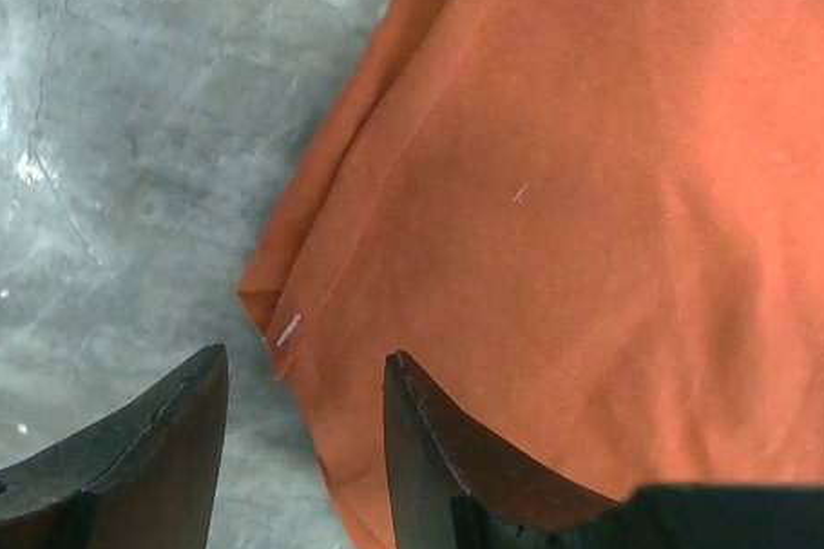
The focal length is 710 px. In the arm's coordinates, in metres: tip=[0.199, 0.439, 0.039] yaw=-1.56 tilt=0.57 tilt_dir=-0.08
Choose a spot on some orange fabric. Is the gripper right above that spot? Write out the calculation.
Orange fabric: pixel (593, 178)
Where the gripper would land: (300, 325)
Error right in the image ≈ 0.068 m
Error up in the image ≈ 0.034 m
Image right, in the arm's axes = (cos(yaw), sin(yaw)) = (cos(-1.56), sin(-1.56)) = (0.011, -1.000)
Image up, in the arm's axes = (-sin(yaw), cos(yaw)) = (1.000, 0.011)
Move = error right * image right + error up * image up = 0.068 * (0.011, -1.000) + 0.034 * (1.000, 0.011) = (0.035, -0.068) m
Goal = tip + move = (0.199, 0.439) + (0.035, -0.068) = (0.234, 0.371) m
Length of the move = sqrt(0.035^2 + (-0.068)^2) = 0.076 m
Lined up (within 0.02 m)? 0.076 >= 0.02, so no
